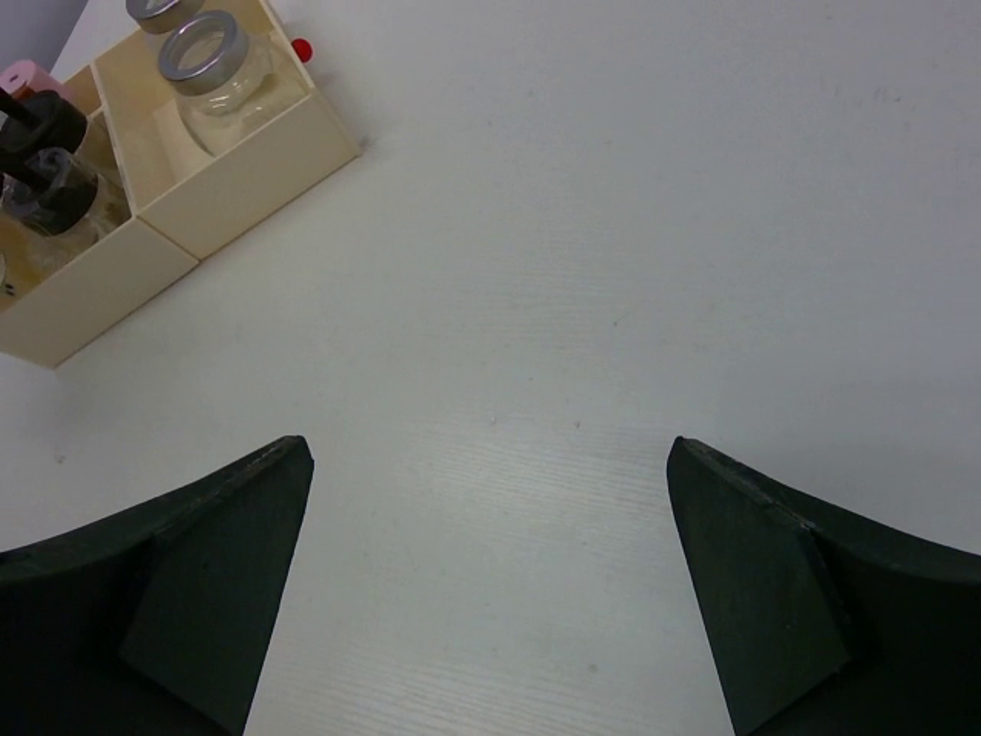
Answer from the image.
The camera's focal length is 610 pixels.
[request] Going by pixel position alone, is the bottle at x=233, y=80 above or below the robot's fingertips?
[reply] above
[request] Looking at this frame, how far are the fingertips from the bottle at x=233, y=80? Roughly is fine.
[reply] 41 centimeters
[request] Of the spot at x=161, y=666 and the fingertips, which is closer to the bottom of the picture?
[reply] the spot at x=161, y=666
